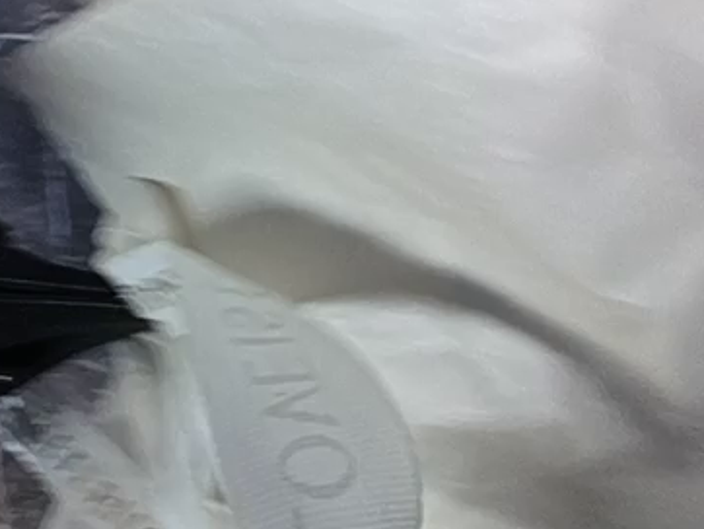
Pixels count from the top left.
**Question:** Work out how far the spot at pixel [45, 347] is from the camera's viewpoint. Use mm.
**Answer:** 208

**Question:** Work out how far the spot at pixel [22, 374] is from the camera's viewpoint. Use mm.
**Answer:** 216

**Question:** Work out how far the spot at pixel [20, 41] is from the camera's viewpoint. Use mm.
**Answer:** 371

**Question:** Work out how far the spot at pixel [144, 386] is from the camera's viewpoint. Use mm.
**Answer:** 212

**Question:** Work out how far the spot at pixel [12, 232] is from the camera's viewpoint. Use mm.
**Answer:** 346

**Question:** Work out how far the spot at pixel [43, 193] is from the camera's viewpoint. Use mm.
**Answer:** 326

